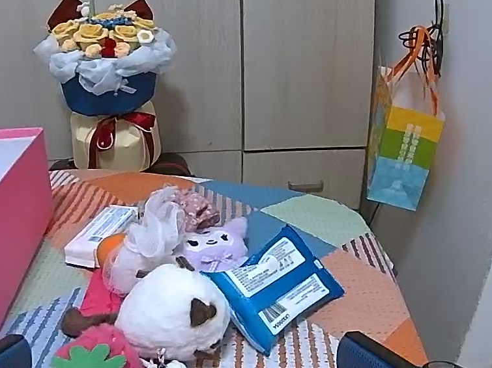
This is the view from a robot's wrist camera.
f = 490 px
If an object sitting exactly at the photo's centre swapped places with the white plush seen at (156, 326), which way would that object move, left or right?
Left.
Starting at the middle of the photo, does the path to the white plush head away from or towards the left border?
Towards.
